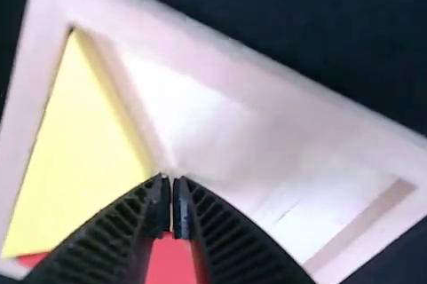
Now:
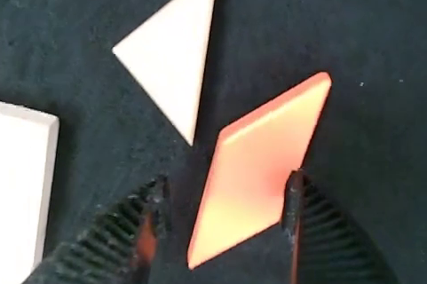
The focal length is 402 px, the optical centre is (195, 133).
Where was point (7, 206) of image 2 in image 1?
[346, 213]
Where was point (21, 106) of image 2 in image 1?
[419, 132]
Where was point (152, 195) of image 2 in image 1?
on the gripper
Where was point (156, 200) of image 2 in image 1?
on the gripper
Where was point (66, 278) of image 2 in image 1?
on the gripper
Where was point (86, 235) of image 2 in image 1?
on the gripper
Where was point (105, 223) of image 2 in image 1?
on the gripper
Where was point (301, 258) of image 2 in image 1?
on the gripper
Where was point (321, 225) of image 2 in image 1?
on the gripper
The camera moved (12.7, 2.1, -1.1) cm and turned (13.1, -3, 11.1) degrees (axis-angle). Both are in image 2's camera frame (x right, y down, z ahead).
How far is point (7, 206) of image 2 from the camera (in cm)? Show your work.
In image 1: (346, 213)
Lens distortion: small
With the camera's turn undone = (346, 213) rotated by (-13.1, 3, -11.1) degrees = (405, 281)
Parallax in x = 405 - 7 = 398 px
Pixels from centre = 405 - 195 = 210 px
Depth = (focal length · move right - pixels from centre · move ahead) / parallax = (402 · 12.7 - 210 · (-1.1)) / 398 = (5105.4 - (-231)) / 398 = 5336.4 / 398 = 13.4 cm
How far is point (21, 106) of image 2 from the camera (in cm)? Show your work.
In image 1: (419, 132)
Lens distortion: small
With the camera's turn undone = (419, 132) rotated by (-13.1, 3, -11.1) degrees = (455, 178)
Parallax in x = 455 - 21 = 434 px
Pixels from centre = 455 - 195 = 260 px
Depth = (focal length · move right - pixels from centre · move ahead) / parallax = (402 · 12.7 - 260 · (-1.1)) / 434 = (5105.4 - (-286)) / 434 = 5391.4 / 434 = 12.4 cm
